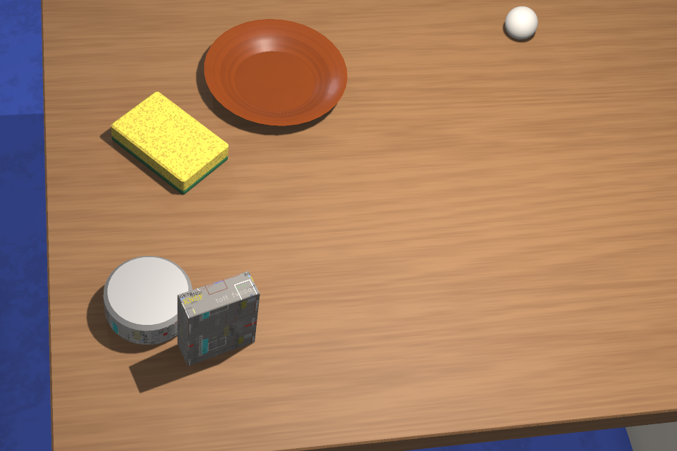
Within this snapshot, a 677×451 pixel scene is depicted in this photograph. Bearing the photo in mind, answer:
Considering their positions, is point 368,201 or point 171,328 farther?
point 368,201

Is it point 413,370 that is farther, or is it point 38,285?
point 38,285

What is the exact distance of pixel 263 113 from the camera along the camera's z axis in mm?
1288

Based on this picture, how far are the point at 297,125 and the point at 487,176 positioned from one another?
8.69 inches

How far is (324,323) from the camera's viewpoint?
115.1 centimetres

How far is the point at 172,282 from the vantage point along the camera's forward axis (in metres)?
1.12

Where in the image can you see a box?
[217,318]

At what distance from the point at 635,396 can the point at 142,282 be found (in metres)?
0.50

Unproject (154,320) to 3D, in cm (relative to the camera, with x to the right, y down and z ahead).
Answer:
(-17.5, 9.0, 109.1)

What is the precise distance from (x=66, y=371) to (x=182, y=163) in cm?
25.6

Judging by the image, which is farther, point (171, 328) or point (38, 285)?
point (38, 285)

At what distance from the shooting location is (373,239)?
1216mm

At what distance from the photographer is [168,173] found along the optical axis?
1211 mm

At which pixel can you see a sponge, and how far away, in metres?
(170, 142), 1.228 metres

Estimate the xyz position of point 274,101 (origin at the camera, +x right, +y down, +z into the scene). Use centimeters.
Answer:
(-7.2, -14.1, 130.7)

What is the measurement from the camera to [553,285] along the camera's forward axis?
1.21 meters

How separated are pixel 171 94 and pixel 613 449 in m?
1.01

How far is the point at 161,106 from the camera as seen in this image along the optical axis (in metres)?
1.26

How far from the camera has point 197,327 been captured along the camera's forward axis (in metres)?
1.05
